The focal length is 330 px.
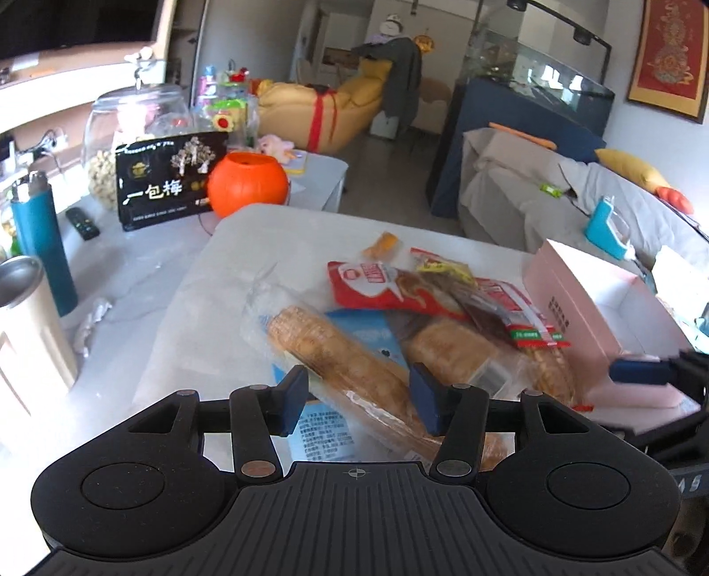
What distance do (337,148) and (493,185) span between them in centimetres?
92.2

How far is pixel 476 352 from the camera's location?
21.6 cm

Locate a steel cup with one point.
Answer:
(22, 310)

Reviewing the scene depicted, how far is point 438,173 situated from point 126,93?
5.880ft

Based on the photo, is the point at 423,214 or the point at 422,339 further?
the point at 423,214

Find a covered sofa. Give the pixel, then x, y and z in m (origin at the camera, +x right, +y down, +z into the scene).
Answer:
[532,186], at (0.824, -0.497, 1.339)

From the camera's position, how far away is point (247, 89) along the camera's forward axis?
120.53 inches

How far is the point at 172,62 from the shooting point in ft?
5.637

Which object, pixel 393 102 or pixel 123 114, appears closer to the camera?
pixel 123 114

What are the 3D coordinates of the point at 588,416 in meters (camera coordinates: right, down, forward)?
(0.202, 0.108, 0.222)

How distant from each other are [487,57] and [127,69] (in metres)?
2.147

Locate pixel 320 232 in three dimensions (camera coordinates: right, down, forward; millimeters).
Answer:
(-41, -70, 376)

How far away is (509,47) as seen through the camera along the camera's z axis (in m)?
1.391

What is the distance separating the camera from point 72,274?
0.386 metres

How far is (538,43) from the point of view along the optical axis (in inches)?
86.88

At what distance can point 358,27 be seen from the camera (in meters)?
4.372

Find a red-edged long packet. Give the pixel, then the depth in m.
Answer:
(547, 359), 0.243 m

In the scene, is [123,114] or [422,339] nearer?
[422,339]

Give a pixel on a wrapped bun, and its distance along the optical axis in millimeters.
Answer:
[448,350], 218 millimeters

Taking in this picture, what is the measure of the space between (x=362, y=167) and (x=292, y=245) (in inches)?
93.91

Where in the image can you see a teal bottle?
(40, 239)

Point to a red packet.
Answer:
[377,284]

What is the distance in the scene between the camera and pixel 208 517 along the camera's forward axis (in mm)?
44
